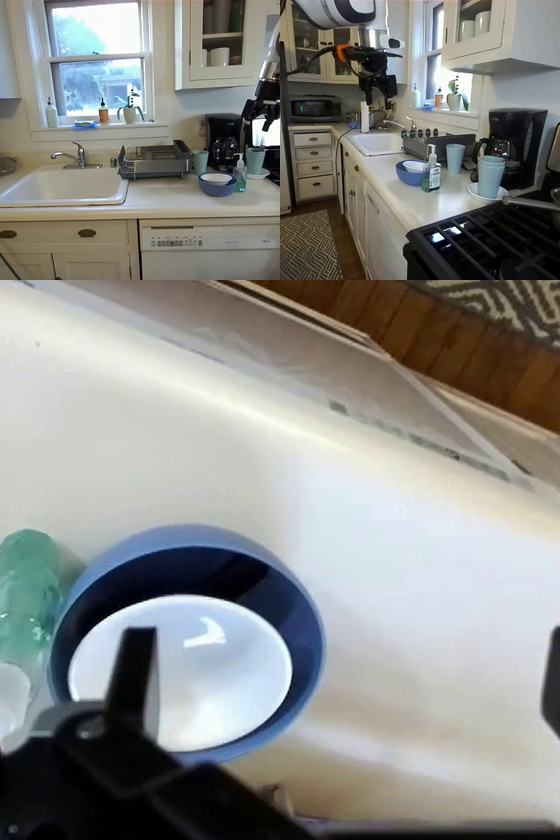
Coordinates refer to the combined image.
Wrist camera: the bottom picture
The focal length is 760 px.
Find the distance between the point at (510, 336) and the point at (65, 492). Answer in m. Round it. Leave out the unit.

1.21

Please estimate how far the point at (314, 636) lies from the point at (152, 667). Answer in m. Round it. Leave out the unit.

0.34

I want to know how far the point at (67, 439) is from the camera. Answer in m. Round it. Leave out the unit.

0.44

